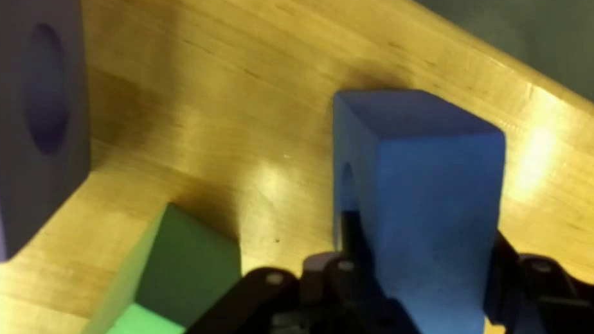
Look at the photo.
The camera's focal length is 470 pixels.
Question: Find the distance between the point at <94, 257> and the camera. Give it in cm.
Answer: 20.1 centimeters.

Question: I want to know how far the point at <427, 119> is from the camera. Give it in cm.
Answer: That's 14.4 centimeters.

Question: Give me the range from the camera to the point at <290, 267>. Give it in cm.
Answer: The depth is 21.4 centimeters.

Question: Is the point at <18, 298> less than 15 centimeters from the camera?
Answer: no

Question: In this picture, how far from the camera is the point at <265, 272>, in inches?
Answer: Looks like 4.6 inches.

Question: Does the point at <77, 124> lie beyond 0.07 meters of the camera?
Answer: yes

